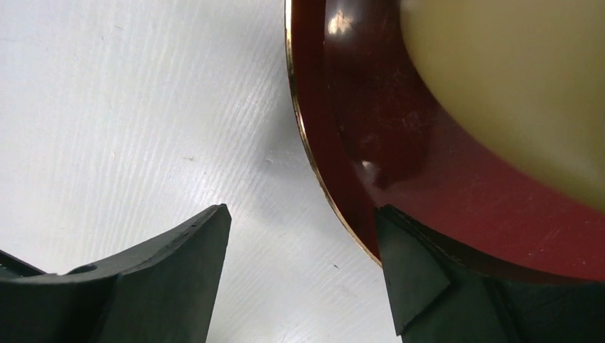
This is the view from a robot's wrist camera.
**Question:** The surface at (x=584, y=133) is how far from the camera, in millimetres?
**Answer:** Roughly 127 mm.

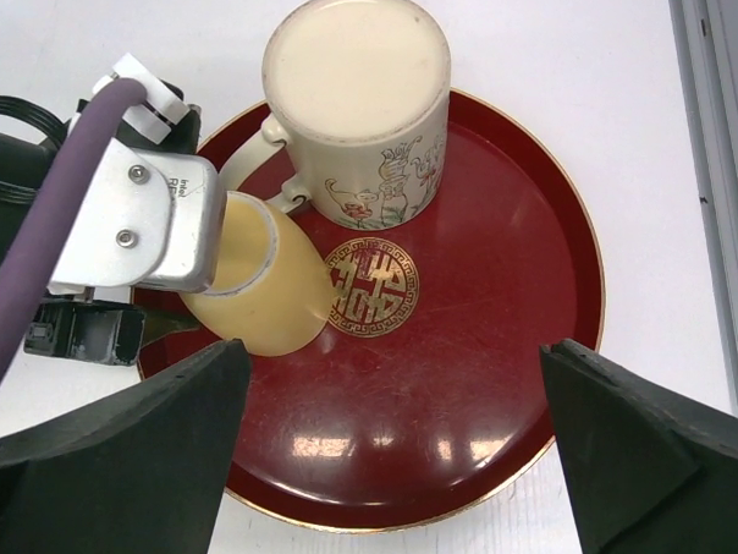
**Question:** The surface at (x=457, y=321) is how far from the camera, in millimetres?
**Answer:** Roughly 345 mm.

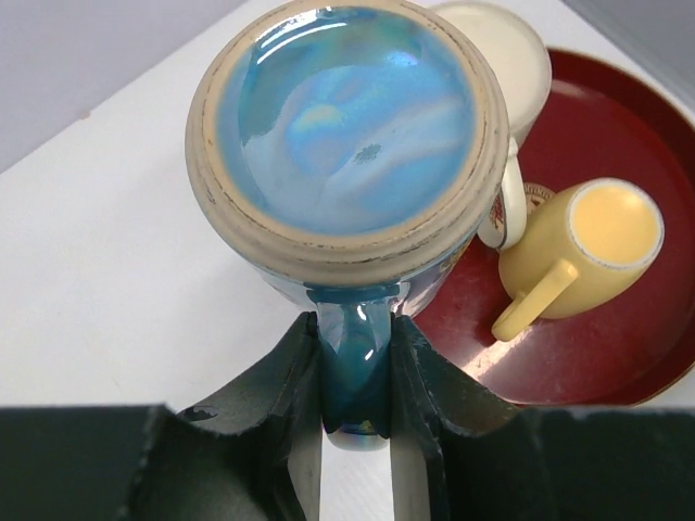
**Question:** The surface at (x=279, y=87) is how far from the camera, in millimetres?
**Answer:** Roughly 114 mm.

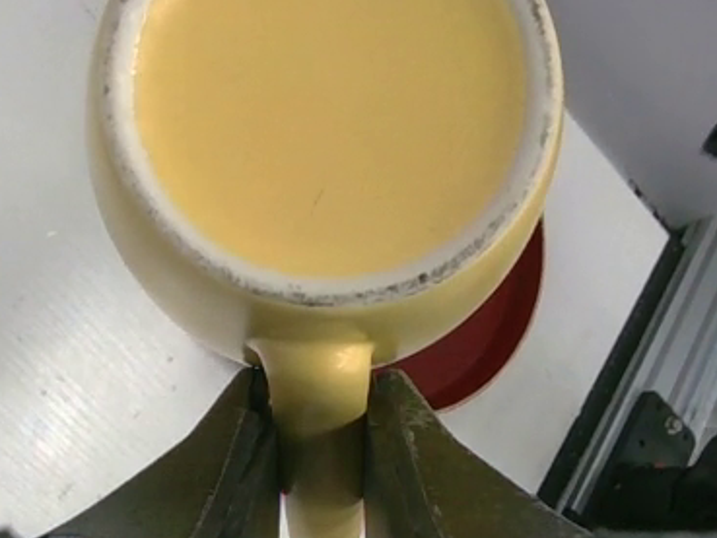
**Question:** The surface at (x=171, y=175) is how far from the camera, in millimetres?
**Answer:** Roughly 91 mm.

